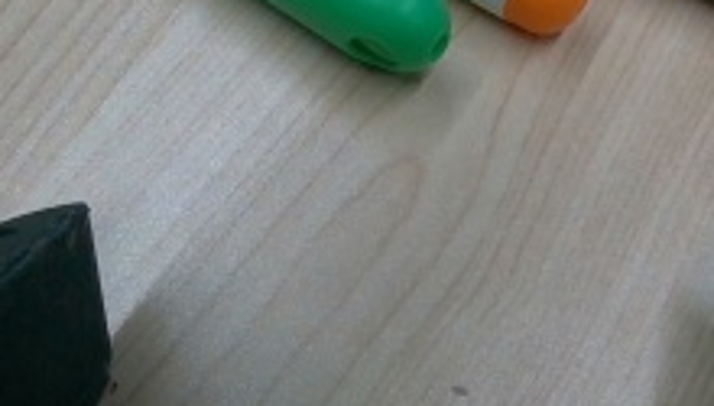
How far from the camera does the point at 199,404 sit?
0.09 metres

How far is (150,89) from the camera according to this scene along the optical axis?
0.383 ft

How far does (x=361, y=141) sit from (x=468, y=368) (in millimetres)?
39

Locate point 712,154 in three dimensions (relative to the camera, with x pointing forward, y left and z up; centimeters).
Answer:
(10.9, -5.6, 0.8)

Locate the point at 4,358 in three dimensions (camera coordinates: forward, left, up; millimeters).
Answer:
(67, 33, -15)

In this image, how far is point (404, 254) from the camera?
4.03 inches

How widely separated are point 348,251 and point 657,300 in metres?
0.04

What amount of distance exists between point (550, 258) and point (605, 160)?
0.02 meters

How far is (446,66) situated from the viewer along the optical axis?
118mm

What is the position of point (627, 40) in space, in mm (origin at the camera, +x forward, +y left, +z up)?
(120, -46, 27)

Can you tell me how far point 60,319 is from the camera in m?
0.08

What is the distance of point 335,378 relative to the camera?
0.09m

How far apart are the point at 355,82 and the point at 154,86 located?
0.03 m

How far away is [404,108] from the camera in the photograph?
0.374 ft

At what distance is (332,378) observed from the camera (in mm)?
94

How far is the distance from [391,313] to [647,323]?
3.6 cm

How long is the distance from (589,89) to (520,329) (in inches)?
1.70

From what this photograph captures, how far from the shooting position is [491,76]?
0.12 meters
